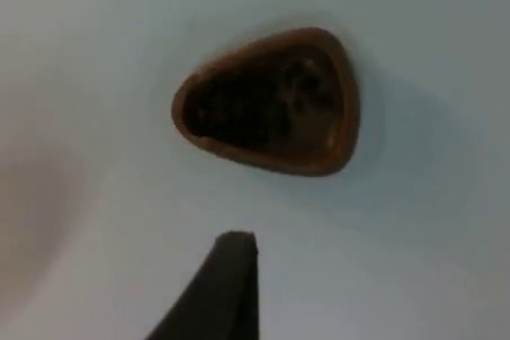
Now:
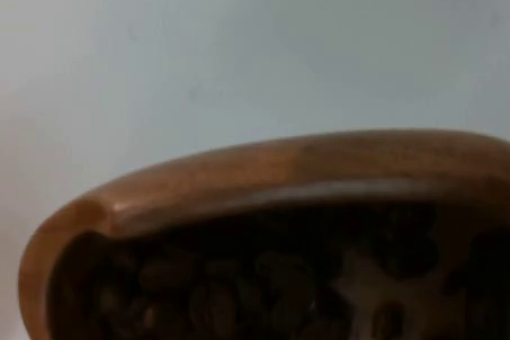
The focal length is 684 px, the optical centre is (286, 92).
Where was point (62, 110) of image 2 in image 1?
[78, 53]
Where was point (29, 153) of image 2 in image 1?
[55, 92]
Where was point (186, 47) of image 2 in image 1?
out of view
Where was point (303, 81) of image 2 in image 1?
[281, 1]
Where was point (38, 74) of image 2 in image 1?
[54, 24]
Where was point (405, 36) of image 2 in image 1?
out of view
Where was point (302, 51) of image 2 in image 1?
out of view
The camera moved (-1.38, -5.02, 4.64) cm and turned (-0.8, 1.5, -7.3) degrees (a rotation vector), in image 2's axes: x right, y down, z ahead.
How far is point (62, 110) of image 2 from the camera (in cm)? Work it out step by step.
In image 1: (78, 53)
Lens distortion: small
Corrected for the turn = (78, 53) rotated by (0.8, -1.5, 7.3) degrees = (65, 16)
Shift in y = 16 - 110 = -94 px
Pixels from centre = 16 - 92 = -76 px
Depth = (focal length × move down - pixels from centre × move ahead) / shift = (684 × (-5.02) - (-76) × 4.64) / (-94) = (-3433.68 - (-352.64)) / (-94) = -3081.04 / (-94) = 32.8 cm
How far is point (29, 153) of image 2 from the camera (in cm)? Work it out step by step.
In image 1: (55, 92)
Lens distortion: small
Corrected for the turn = (55, 92) rotated by (0.8, -1.5, 7.3) degrees = (37, 52)
Shift in y = 52 - 153 = -101 px
Pixels from centre = 52 - 92 = -40 px
Depth = (focal length × move down - pixels from centre × move ahead) / shift = (684 × (-5.02) - (-40) × 4.64) / (-101) = (-3433.68 - (-185.6)) / (-101) = -3248.08 / (-101) = 32.2 cm
